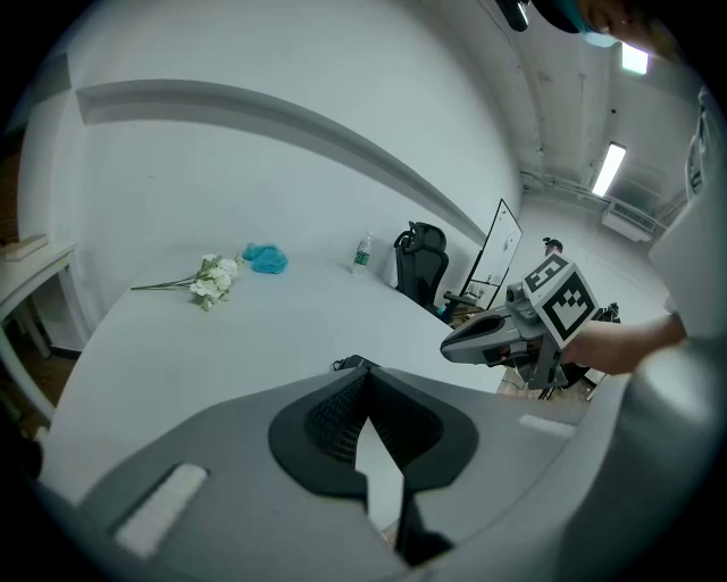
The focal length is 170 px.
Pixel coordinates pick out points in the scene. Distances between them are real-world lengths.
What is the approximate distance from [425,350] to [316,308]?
1.059 feet

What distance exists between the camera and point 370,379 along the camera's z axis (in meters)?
0.09

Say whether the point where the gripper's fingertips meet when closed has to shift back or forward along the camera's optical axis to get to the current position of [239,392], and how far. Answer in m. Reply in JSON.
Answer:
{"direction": "forward", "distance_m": 0.083}

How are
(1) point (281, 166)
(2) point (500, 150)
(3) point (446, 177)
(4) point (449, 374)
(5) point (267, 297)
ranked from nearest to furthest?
(4) point (449, 374) < (5) point (267, 297) < (1) point (281, 166) < (3) point (446, 177) < (2) point (500, 150)

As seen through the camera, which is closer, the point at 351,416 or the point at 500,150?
the point at 351,416

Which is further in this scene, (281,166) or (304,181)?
(304,181)

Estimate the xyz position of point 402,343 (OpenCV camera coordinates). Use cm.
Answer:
(9.9, 14.8, 43.8)

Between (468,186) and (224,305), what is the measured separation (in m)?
2.10

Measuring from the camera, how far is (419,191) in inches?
51.14

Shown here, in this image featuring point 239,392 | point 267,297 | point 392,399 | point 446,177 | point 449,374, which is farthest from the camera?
point 446,177

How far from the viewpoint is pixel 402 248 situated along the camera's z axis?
832 mm

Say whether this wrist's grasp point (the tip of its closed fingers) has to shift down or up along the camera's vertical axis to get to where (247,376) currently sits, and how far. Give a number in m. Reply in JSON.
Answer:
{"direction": "down", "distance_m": 0.086}

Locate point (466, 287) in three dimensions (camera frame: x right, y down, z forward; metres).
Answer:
(1.024, -0.014, 1.597)

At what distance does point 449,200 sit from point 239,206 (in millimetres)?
1621

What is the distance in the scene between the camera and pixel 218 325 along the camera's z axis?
11.22 inches

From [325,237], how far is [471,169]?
166.2cm

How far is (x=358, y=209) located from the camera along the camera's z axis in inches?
42.43

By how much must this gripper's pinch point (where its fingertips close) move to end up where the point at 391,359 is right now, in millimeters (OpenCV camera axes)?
(51, 109, 261)

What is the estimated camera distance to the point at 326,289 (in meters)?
0.60

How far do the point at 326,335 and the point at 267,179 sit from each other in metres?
0.84

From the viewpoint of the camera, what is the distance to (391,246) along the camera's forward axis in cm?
138.2

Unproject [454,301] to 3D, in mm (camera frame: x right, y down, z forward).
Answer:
(653, 98, 1168)

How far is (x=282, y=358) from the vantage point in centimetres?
28.2

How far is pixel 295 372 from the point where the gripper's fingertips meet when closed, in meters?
0.22

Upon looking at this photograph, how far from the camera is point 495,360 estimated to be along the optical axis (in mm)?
167

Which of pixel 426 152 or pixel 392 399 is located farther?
pixel 426 152

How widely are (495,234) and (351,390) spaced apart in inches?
80.17
